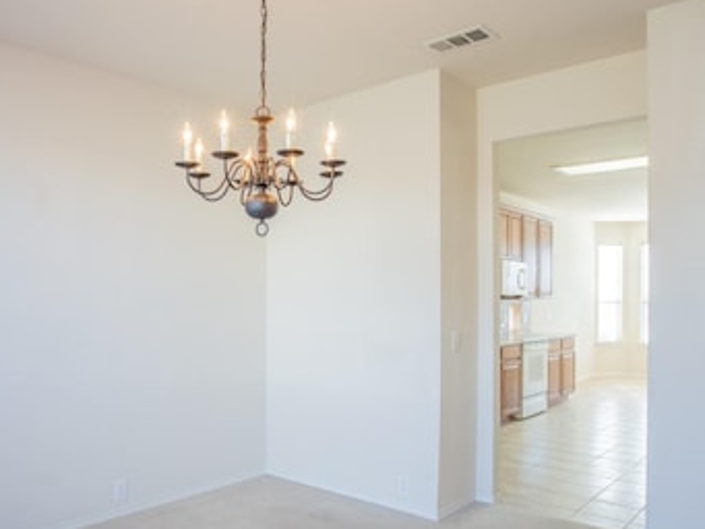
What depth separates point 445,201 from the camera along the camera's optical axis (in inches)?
163

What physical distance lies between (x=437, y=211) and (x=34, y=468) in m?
2.93

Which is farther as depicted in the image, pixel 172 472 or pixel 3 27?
pixel 172 472

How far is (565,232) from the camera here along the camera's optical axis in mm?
10075

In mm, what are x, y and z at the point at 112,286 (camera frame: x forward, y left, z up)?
(3832, 1564, -143)

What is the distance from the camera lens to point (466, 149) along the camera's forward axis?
4.42 metres

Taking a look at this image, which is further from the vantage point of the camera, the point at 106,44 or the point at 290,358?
the point at 290,358

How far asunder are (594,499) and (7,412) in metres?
3.99

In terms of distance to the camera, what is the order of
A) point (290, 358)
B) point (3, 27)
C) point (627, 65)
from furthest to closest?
point (290, 358)
point (627, 65)
point (3, 27)

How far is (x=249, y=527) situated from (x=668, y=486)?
231cm

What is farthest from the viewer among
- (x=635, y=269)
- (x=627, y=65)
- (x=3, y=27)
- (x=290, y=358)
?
(x=635, y=269)

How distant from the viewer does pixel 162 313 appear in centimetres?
412

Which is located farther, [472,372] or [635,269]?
[635,269]

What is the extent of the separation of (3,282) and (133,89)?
1.56 metres

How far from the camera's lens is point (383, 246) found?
432cm

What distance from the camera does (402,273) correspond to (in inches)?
166

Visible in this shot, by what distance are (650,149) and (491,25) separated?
1042 millimetres

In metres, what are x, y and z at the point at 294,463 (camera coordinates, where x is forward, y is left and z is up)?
(4.71, 0.47, -1.56)

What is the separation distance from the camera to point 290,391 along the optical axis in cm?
477

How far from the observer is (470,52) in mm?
3836

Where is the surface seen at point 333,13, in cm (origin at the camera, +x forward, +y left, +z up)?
(325, 12, 128)

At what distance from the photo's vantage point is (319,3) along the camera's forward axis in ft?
10.3

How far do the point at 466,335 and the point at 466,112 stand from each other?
1531mm
